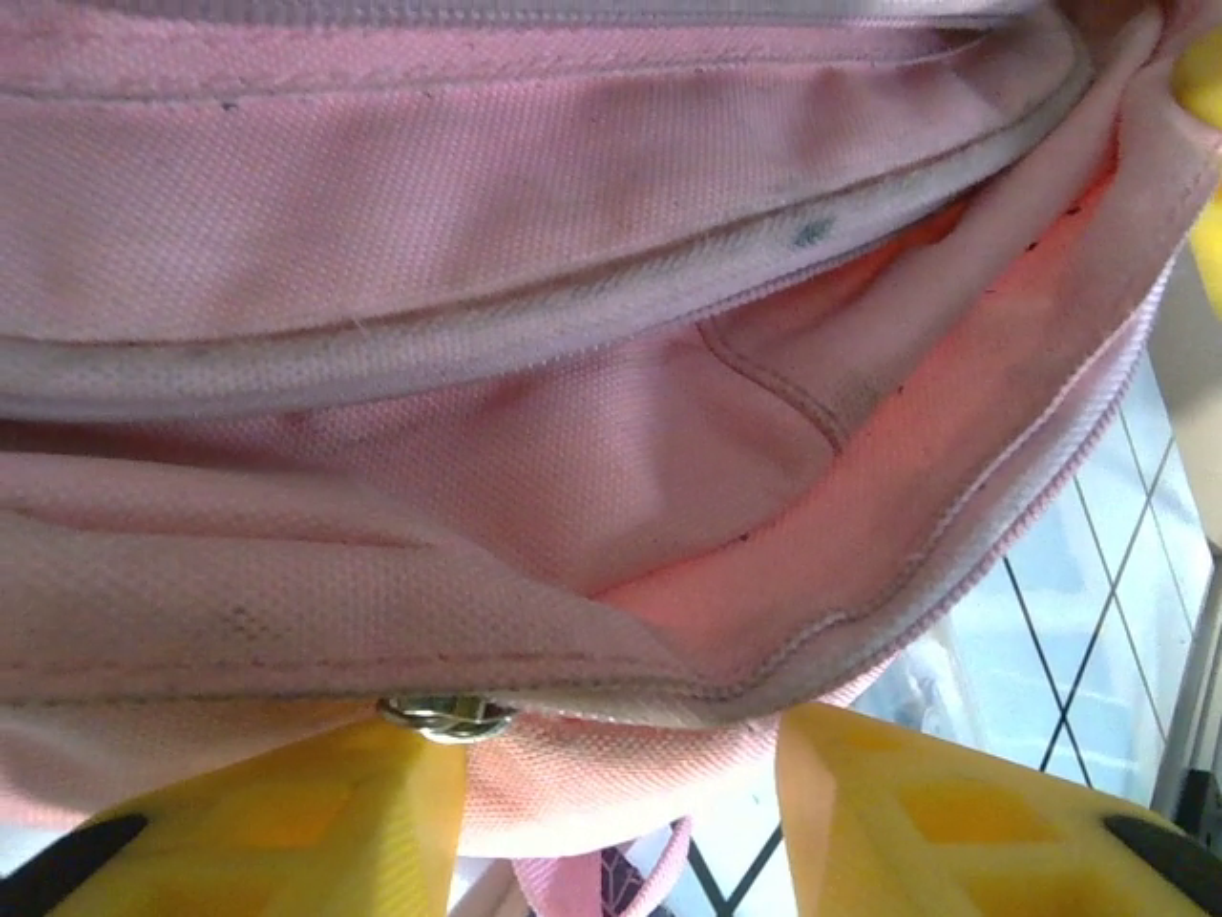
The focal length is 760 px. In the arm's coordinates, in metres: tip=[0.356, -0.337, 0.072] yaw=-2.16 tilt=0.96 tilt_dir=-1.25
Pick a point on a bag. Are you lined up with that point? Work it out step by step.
Bag: pixel (569, 367)
Spot straight below the gripper: (618, 737)
Gap right in the image ≈ -0.009 m
Gap up in the image ≈ 0.047 m
Image right, in the arm's axes = (cos(yaw), sin(yaw)) = (cos(-2.16), sin(-2.16)) = (-0.556, -0.831)
Image up, in the arm's axes = (-sin(yaw), cos(yaw)) = (0.831, -0.556)
Move = gap right × image right + gap up × image up = -0.009 × (-0.556, -0.831) + 0.047 × (0.831, -0.556) = (0.044, -0.019) m
Target = tip + move = (0.356, -0.337) + (0.044, -0.019) = (0.400, -0.356) m
Distance to move = √(0.044² + (-0.019)²) = 0.048 m
Lined up (within 0.02 m)? 0.048 ≥ 0.02, so no
